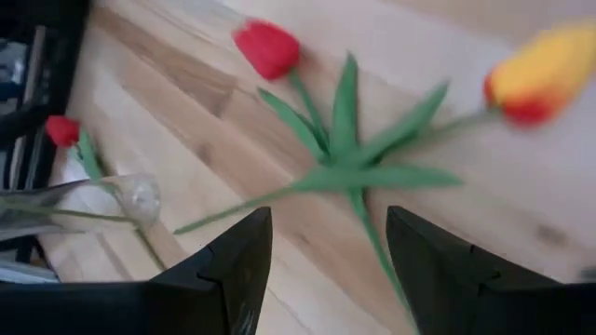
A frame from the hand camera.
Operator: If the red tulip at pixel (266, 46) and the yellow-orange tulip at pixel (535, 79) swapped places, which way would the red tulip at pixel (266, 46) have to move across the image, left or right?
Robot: Right.
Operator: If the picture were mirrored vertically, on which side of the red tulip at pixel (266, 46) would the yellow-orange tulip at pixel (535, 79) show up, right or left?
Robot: Right.
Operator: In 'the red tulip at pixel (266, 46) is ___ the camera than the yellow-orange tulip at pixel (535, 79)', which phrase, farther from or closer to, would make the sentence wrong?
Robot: Closer to.
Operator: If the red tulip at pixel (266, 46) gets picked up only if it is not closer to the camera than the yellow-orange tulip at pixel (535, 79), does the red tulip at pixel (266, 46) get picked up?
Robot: Yes.
